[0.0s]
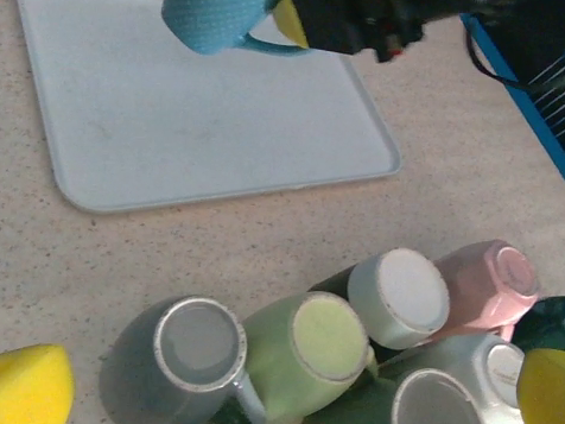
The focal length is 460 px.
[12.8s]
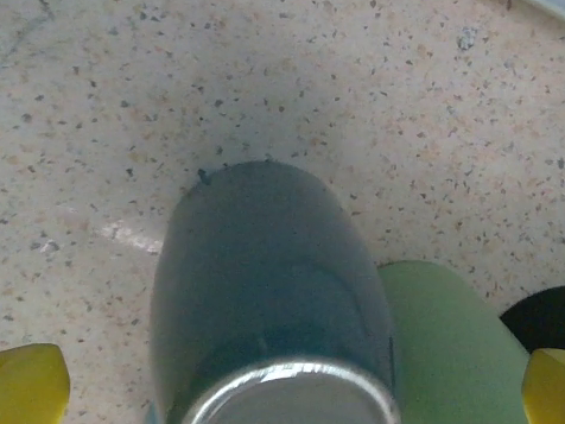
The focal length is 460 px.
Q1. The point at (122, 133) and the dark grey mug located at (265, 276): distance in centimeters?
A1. 9.5 cm

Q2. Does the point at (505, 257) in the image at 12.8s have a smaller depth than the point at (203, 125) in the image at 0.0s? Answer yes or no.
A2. Yes

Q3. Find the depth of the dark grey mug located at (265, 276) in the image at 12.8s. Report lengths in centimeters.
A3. 11.5 cm

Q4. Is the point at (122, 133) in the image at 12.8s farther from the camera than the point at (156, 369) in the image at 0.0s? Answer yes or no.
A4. No

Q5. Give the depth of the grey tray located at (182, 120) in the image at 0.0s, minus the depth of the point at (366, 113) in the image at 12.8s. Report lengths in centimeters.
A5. 26.4 cm

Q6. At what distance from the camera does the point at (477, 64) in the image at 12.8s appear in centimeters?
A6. 18.1 cm

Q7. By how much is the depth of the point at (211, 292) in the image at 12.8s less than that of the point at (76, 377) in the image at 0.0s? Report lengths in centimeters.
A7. 19.6 cm

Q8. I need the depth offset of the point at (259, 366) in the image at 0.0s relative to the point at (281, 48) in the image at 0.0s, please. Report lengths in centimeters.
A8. -5.5 cm

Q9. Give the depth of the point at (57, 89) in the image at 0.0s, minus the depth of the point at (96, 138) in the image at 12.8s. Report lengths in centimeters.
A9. 22.8 cm

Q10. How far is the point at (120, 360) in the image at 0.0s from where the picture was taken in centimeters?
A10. 27.0 cm

